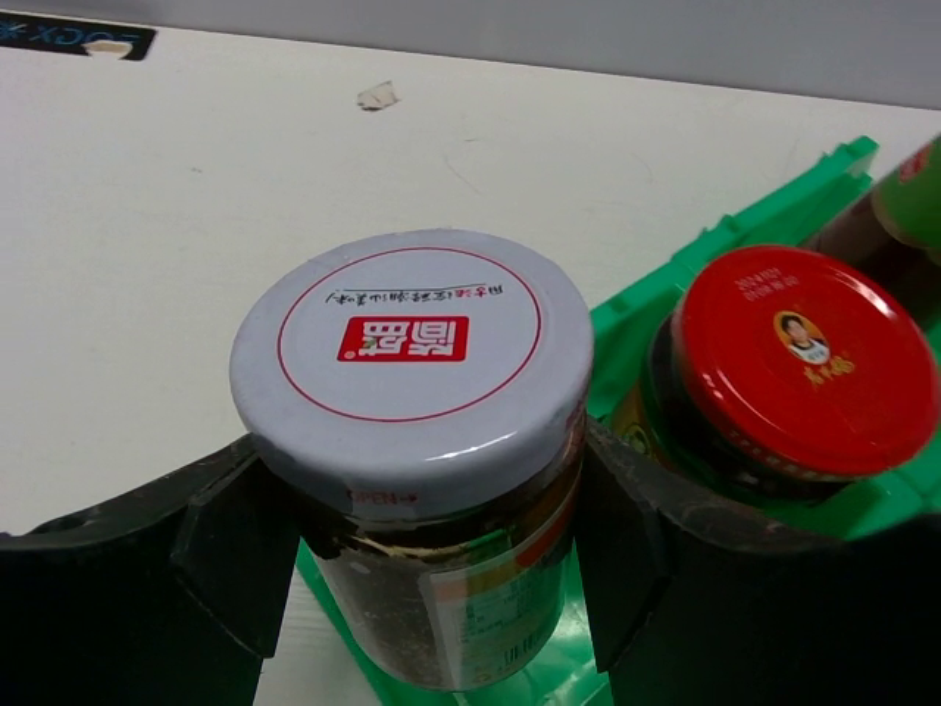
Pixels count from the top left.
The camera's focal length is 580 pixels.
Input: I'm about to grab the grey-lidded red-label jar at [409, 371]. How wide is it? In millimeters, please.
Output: Roughly 55 mm.
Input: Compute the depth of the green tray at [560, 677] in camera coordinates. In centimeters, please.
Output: About 21.9 cm from the camera.
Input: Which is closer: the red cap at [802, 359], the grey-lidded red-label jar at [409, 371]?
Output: The grey-lidded red-label jar is the nearer one.
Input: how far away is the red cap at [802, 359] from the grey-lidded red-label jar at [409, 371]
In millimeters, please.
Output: Just about 102 mm.
